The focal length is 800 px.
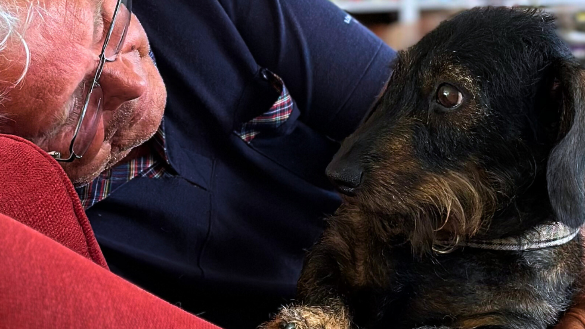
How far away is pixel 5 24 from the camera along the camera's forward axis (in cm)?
117

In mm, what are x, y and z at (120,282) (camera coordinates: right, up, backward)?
(-179, -123, -831)

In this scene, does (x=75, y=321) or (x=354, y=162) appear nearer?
(x=75, y=321)

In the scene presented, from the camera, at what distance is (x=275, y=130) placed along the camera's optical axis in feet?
5.09

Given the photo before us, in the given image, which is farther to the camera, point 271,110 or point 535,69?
point 271,110

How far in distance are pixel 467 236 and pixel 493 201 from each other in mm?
64

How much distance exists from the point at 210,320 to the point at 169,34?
1.78 ft

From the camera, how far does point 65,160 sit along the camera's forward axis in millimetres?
1351

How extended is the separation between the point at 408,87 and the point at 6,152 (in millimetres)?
577

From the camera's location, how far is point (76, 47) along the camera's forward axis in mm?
1266

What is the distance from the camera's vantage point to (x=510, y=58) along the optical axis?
45.9 inches

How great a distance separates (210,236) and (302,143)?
0.28m

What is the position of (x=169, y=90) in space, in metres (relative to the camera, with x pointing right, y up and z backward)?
(-0.24, 0.14, -1.54)

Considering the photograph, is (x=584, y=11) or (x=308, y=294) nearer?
(x=308, y=294)

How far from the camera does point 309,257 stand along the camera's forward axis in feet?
4.28

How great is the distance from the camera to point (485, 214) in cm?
117

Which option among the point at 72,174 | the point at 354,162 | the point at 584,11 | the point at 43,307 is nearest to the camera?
the point at 43,307

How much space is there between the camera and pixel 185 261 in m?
1.45

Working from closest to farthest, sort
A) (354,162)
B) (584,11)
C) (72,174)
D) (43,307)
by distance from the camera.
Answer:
(43,307) → (354,162) → (72,174) → (584,11)

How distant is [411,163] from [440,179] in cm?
5

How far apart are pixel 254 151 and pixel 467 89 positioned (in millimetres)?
510

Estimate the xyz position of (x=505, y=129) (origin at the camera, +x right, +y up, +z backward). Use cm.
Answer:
(31, 5, -117)

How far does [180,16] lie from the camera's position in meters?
1.52
